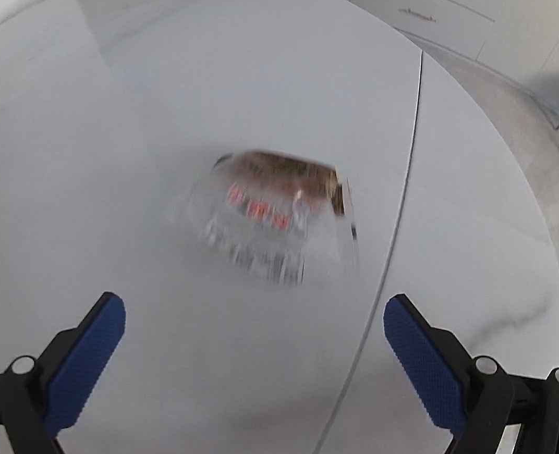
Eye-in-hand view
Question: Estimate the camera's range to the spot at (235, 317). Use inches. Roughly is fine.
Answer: 7 in

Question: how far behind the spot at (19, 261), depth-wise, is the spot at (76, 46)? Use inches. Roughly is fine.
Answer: 4 in

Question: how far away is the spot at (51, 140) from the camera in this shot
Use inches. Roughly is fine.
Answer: 9 in

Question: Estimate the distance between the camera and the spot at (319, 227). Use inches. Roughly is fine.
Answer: 8 in

